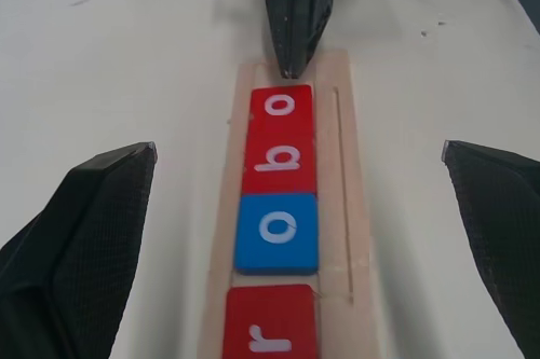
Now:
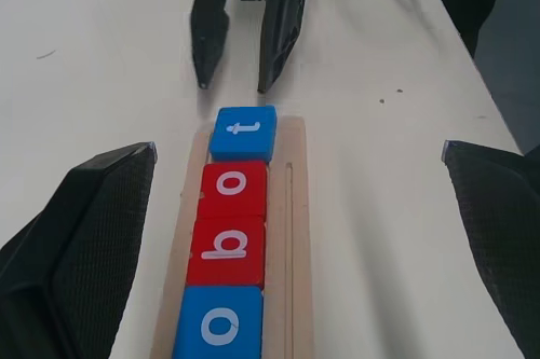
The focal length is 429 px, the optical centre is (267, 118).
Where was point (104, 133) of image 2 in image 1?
[146, 71]
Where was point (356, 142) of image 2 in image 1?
[402, 72]
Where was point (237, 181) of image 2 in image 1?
[288, 102]
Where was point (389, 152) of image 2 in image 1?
[435, 80]
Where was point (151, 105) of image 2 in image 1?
[192, 43]
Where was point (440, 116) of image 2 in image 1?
[486, 46]
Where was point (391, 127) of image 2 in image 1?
[436, 57]
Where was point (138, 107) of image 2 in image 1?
[179, 46]
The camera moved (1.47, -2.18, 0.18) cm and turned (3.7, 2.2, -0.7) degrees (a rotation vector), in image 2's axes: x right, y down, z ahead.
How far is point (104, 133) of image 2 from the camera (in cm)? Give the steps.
Same point in image 1: (146, 71)
Lens distortion: small
With the camera's turn undone = (146, 71) rotated by (-3.7, -2.2, 0.7) degrees = (129, 97)
Disparity in y = 97 − 133 = -36 px
Pixels from centre = 97 − 118 = -21 px
Depth = (focal length × move down − pixels from centre × move ahead) / disparity = (429 × (-2.18) − (-21) × 0.18) / (-36) = (-935.22 − (-3.78)) / (-36) = -931.44 / (-36) = 25.9 cm
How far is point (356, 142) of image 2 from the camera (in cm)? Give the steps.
Same point in image 1: (402, 72)
Lens distortion: small
With the camera's turn undone = (402, 72) rotated by (-3.7, -2.2, 0.7) degrees = (384, 102)
Disparity in y = 102 − 142 = -40 px
Pixels from centre = 102 − 118 = -16 px
Depth = (focal length × move down − pixels from centre × move ahead) / disparity = (429 × (-2.18) − (-16) × 0.18) / (-40) = (-935.22 − (-2.88)) / (-40) = -932.34 / (-40) = 23.3 cm
